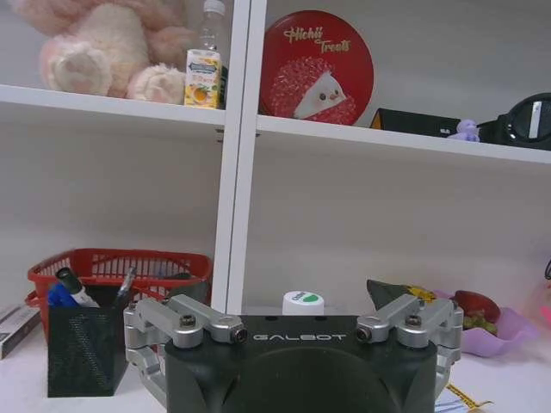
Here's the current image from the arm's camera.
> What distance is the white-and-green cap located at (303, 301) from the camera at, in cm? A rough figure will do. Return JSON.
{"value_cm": 25}
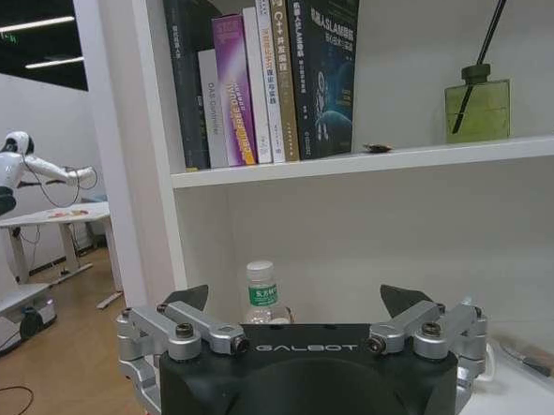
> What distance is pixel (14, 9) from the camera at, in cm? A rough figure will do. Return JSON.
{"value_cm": 444}
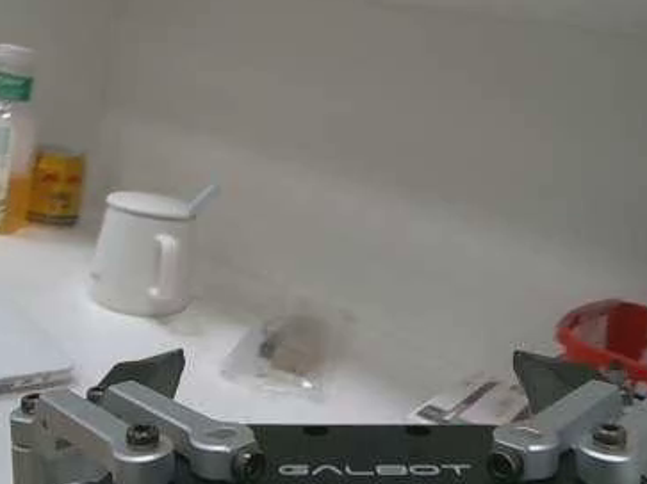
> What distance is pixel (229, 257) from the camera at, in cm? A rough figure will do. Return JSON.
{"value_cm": 83}
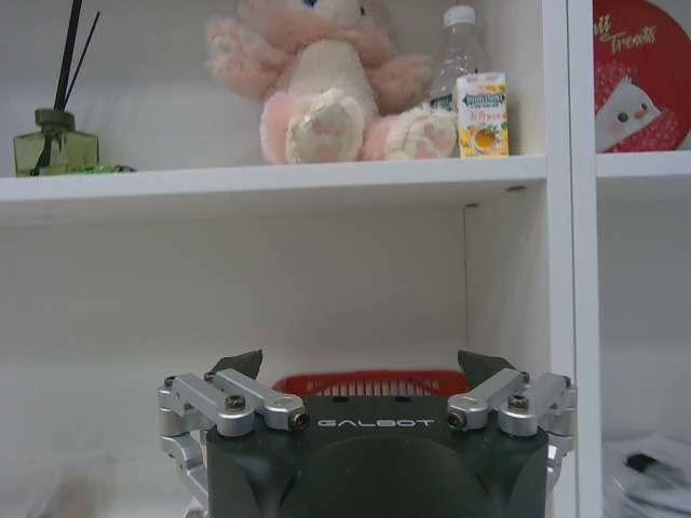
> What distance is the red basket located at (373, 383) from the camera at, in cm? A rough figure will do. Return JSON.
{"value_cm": 54}
